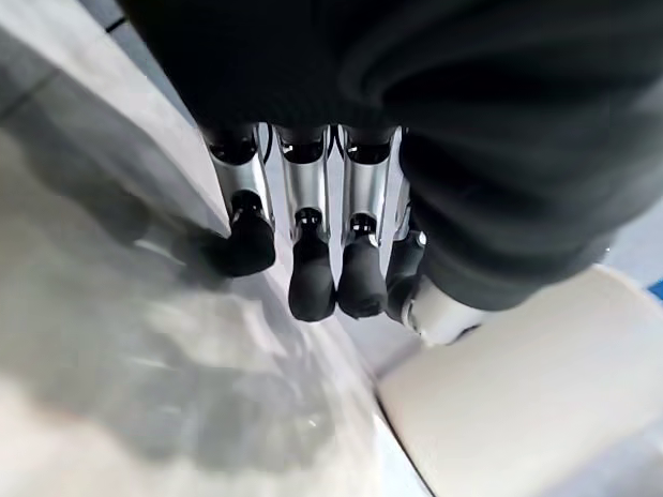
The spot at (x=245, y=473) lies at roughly 7 centimetres from the camera.
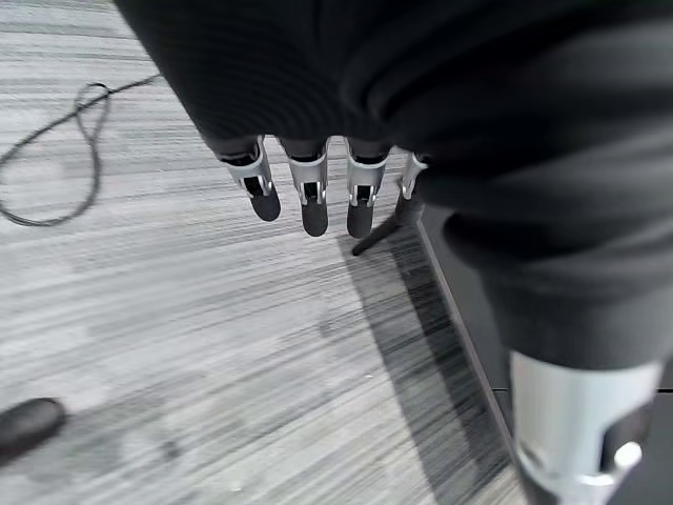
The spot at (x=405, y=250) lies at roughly 87 centimetres from the camera.
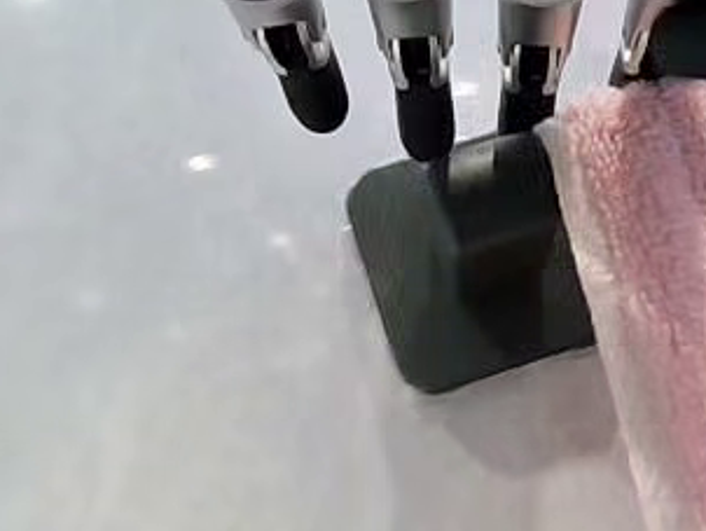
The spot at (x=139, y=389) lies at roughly 21 centimetres from the camera.
